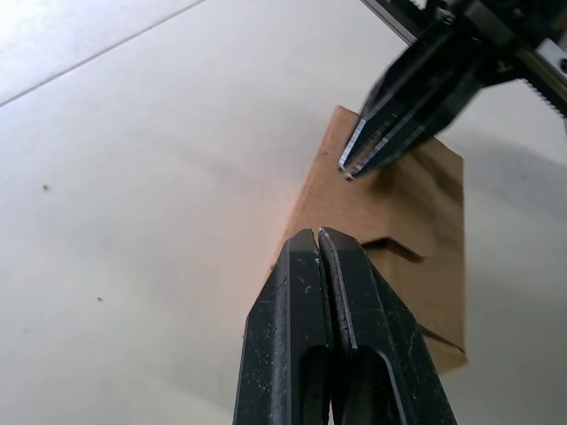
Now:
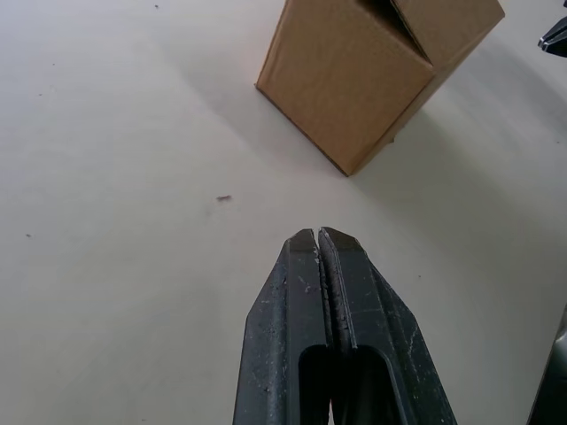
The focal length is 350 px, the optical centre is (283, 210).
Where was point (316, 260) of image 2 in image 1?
on the gripper
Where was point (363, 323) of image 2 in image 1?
on the gripper
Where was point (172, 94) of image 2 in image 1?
[154, 394]
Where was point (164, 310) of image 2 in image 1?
out of view
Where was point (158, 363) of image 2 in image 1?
out of view
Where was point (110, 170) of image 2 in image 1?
out of view
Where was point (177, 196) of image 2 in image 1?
out of view
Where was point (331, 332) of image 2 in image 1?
on the gripper
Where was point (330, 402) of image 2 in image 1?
on the gripper
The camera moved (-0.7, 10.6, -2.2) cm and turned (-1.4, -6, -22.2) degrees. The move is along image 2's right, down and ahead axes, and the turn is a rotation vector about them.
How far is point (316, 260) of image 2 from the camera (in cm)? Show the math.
Same point in image 1: it moves with the camera, so can't triangulate
Depth by eye: about 7.5 cm
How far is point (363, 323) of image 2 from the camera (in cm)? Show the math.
Same point in image 1: it moves with the camera, so can't triangulate
Depth by eye: about 6.1 cm
